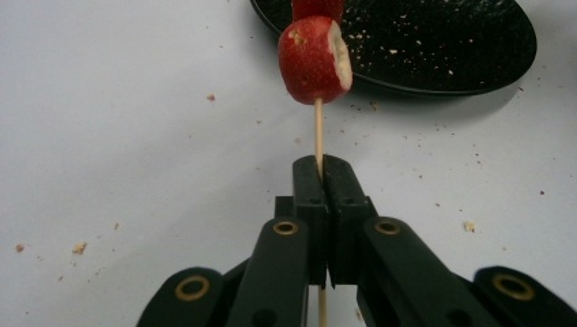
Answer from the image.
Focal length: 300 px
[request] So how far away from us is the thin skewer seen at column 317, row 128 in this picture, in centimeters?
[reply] Around 10.1 cm.
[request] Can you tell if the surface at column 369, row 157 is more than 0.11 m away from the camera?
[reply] yes
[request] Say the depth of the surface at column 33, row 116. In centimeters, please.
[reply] Its depth is about 15.0 cm.
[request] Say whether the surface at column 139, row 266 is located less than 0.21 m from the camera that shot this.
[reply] yes
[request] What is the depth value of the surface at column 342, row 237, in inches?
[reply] 3.0 in from the camera.
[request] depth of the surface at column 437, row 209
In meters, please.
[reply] It's about 0.146 m away.
